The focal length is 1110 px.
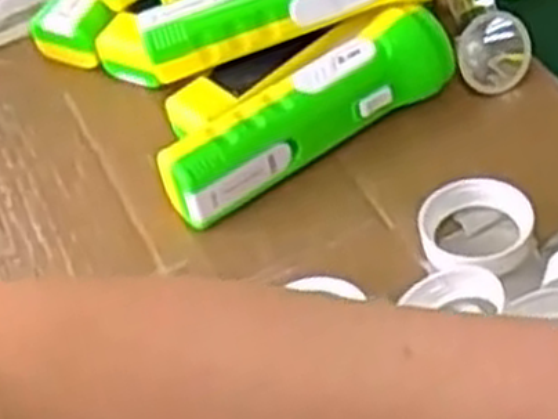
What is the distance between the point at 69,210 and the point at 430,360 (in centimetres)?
30.2

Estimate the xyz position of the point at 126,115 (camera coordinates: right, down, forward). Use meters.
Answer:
(-0.082, -0.051, 0.602)

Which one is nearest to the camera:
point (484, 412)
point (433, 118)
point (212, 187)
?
point (484, 412)

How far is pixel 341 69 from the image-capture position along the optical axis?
1.810 ft

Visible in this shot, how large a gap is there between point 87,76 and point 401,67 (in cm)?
18.5

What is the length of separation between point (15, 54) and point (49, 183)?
0.332ft

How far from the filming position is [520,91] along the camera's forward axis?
585 millimetres

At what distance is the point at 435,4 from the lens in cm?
59.9

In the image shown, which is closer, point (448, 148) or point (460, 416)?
point (460, 416)

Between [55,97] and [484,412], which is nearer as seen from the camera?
[484,412]

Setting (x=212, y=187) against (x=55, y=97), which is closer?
(x=212, y=187)

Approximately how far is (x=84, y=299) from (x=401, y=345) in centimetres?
9.6

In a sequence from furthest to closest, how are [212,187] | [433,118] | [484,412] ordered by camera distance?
[433,118], [212,187], [484,412]

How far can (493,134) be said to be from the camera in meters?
0.571

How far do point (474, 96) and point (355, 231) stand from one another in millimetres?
112

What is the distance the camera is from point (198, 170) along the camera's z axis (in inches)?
20.49

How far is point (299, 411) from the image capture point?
0.316m

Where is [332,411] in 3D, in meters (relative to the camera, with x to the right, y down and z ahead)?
(0.015, 0.057, 0.316)

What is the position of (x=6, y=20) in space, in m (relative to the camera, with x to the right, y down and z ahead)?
(-0.156, -0.109, 0.646)

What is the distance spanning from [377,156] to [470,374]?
0.273m

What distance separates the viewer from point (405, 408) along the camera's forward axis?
1.027 ft

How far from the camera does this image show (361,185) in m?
0.560

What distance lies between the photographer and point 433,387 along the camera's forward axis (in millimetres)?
312
